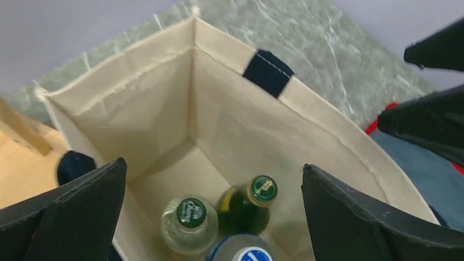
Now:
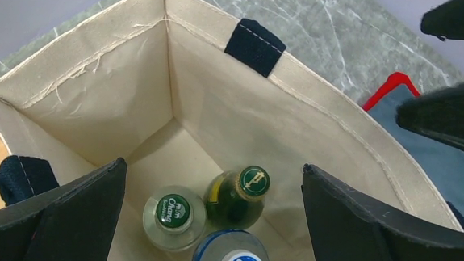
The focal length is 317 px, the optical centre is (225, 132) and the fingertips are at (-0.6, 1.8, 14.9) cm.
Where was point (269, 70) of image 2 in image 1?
[279, 92]
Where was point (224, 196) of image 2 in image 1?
[234, 207]
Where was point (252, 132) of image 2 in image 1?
[261, 148]
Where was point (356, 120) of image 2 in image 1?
[353, 136]
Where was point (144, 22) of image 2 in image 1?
[177, 49]
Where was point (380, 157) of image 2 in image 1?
[373, 169]
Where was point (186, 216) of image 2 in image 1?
[203, 218]
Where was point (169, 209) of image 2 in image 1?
[187, 211]
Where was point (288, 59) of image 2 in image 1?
[295, 83]
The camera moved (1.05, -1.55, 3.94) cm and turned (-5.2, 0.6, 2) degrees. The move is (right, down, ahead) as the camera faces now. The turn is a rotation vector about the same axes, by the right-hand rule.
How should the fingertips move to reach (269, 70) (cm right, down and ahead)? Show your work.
Same point in image 1: (279, 92)
Lens distortion: small
With the camera's turn undone = (279, 92) rotated by (5.2, -0.6, -2) degrees = (274, 61)
Disparity in y = 61 - 70 = -9 px, too small to triangulate
Estimated depth ≈ 21.7 cm
Right of the camera = (x - centre x) · depth / focal length = (269 - 225) · 21.7 / 317 = 3.0 cm
Down from the camera = (y - centre y) · depth / focal length = (70 - 132) · 21.7 / 317 = -4.2 cm
Offset = (right, down, depth) - fingertips = (3.0, -4.2, 21.7) - (-0.6, 1.8, 14.9) = (3.6, -6.0, 6.8) cm
Would the fingertips close on that exact spot? no
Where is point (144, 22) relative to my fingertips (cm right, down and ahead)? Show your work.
Same point in image 1: (177, 49)
Lens distortion: small
With the camera's turn undone = (177, 49) rotated by (5.2, -0.6, -2) degrees = (169, 19)
Disparity in x = 169 - 144 = 25 px
Pixels from centre = 169 - 225 = -56 px
Depth = (focal length · move right - pixels from centre · move ahead) / disparity = (317 · 1.05 - (-56) · 3.94) / 25 = (332.85 - (-220.64)) / 25 = 553.49 / 25 = 22.1 cm
Right of the camera = (x - centre x) · depth / focal length = (144 - 225) · 22.1 / 317 = -5.6 cm
Down from the camera = (y - centre y) · depth / focal length = (22 - 132) · 22.1 / 317 = -7.7 cm
Offset = (right, down, depth) - fingertips = (-5.6, -7.7, 22.1) - (-0.6, 1.8, 14.9) = (-5.0, -9.5, 7.2) cm
Would the fingertips close on that exact spot? no
